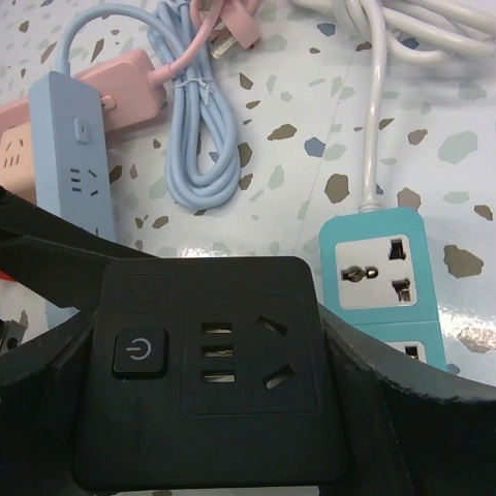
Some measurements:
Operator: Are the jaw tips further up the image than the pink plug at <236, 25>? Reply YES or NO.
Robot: NO
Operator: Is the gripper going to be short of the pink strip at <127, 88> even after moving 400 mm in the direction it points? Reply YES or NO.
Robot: NO
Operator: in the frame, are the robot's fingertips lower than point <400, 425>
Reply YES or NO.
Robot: NO
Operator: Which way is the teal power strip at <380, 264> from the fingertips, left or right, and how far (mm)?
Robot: right by 80 mm
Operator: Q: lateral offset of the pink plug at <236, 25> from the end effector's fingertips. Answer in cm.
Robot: right by 1.7 cm
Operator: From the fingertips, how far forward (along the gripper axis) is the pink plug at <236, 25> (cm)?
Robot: 21.4 cm
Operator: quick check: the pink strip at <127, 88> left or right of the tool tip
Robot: left
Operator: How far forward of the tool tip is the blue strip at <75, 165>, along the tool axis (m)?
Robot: 0.132 m
